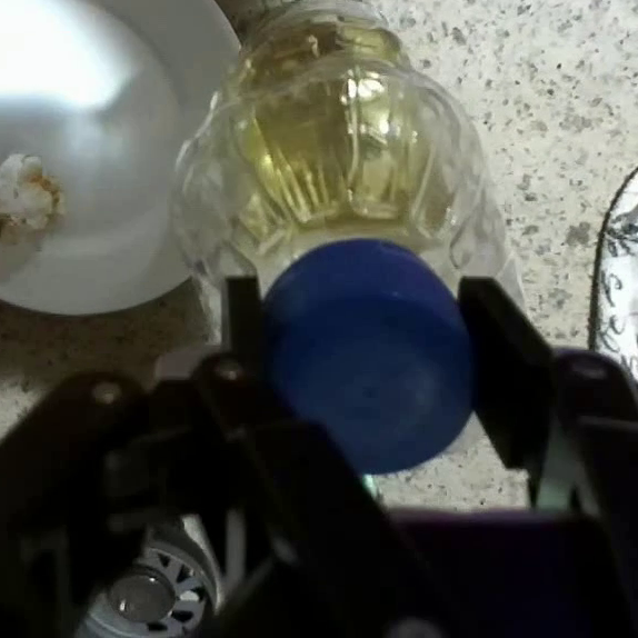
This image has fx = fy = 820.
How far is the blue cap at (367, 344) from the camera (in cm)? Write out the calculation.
Physical span: about 4.6 cm
Edge pixels: (290, 263), (456, 438)
Apparent span = sqrt((456 - 290)^2 + (438 - 263)^2) = 241 px
Depth = focal length * physical span / apparent span = 820 * 4.6 / 241 = 15.7 cm
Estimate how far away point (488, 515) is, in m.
0.097
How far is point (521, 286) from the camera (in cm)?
46.4
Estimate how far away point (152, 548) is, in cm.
49.4
